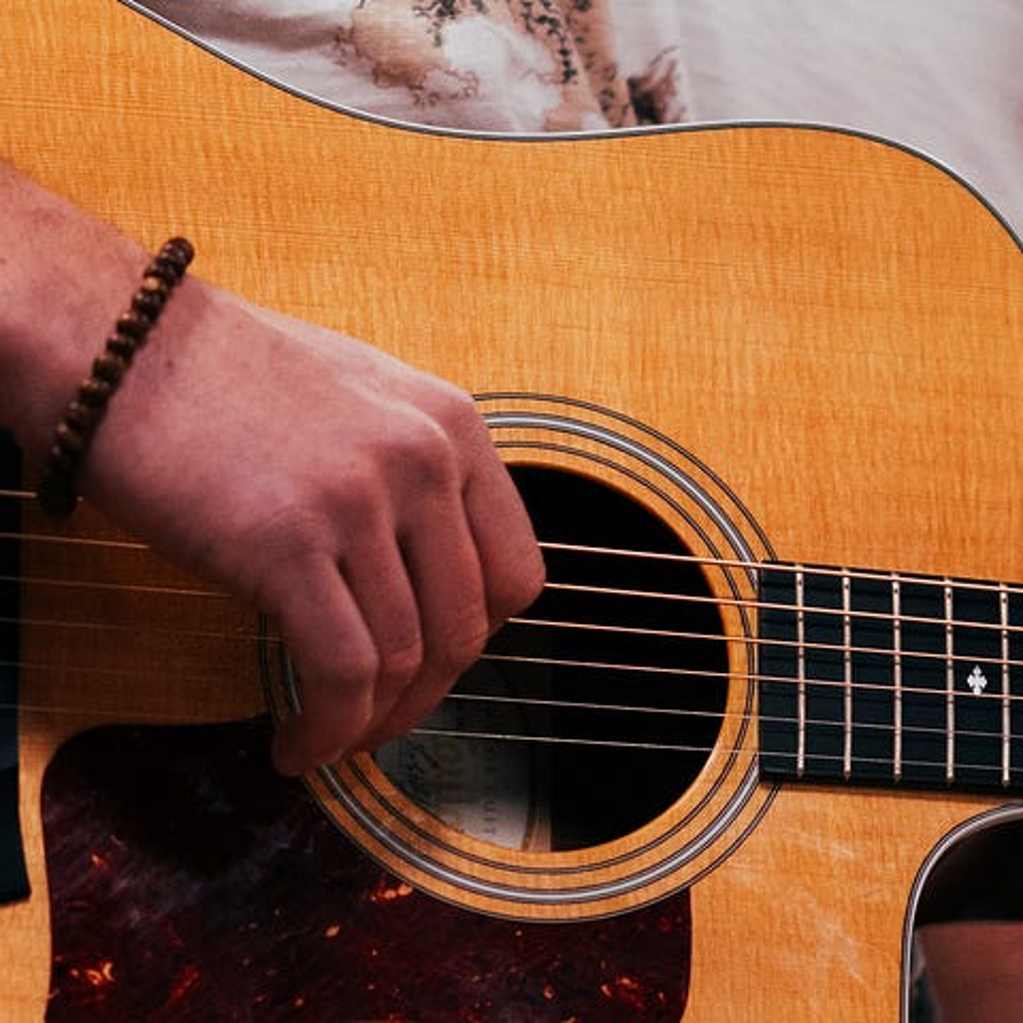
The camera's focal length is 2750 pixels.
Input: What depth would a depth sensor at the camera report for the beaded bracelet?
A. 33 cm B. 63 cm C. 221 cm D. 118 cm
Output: B
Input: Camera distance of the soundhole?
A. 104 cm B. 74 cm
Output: B
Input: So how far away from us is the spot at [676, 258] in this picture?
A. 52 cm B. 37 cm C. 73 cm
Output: C
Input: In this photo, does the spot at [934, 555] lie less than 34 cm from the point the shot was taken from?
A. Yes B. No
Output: B
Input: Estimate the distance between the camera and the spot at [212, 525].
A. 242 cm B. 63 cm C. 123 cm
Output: B
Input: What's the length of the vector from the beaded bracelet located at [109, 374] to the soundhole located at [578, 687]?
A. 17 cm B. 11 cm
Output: A
